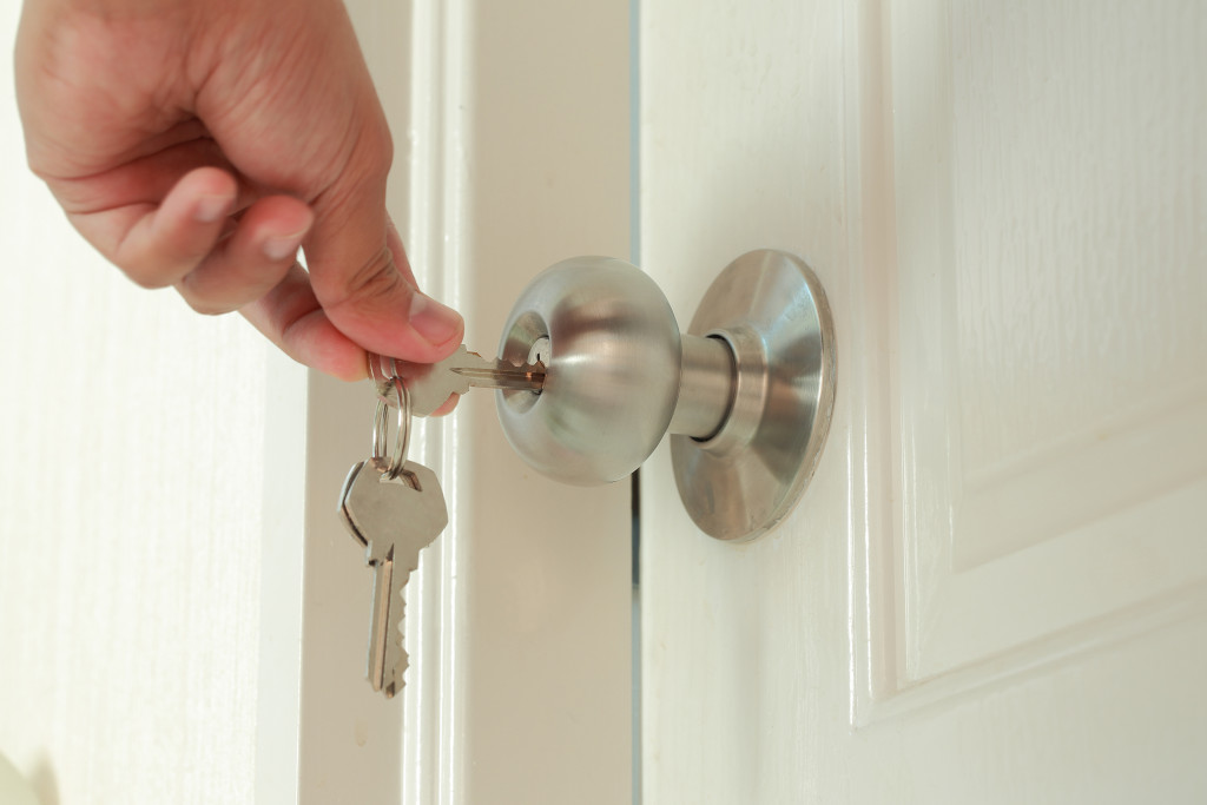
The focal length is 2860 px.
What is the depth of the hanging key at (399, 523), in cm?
60.1
